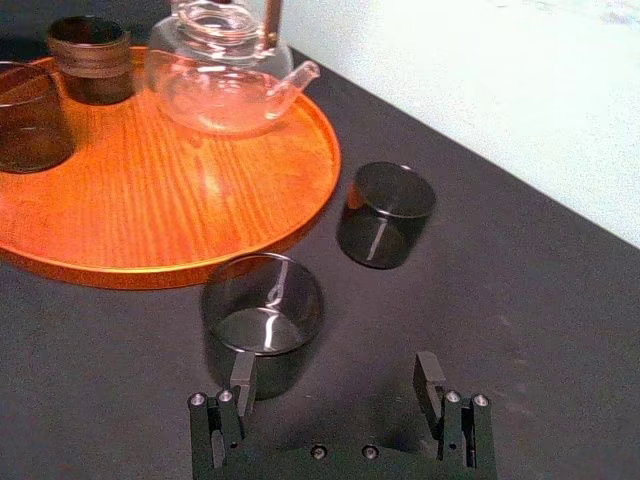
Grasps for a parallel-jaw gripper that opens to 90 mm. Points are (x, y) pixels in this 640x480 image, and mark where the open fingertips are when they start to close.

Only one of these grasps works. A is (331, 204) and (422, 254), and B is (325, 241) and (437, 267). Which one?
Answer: A

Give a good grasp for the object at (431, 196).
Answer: [[334, 195], [436, 236]]

